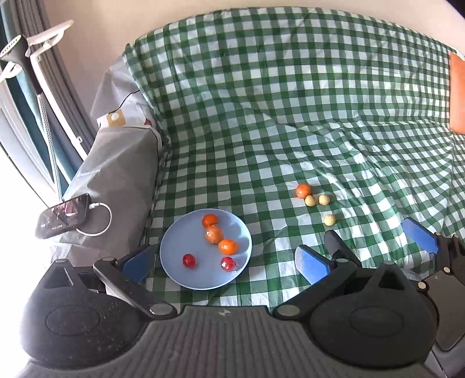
Which is further off, the green-and-white checked cloth or the dark phone? the green-and-white checked cloth
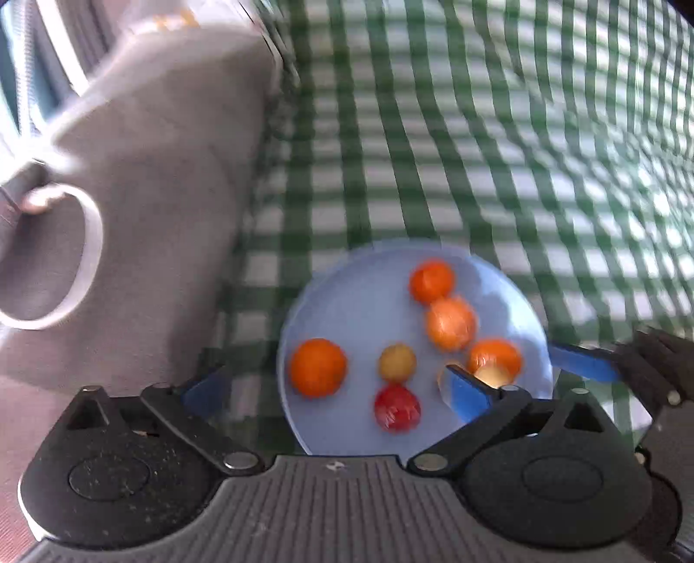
Which is further off, the green checked cloth or the small yellowish fruit at [397, 363]? the green checked cloth
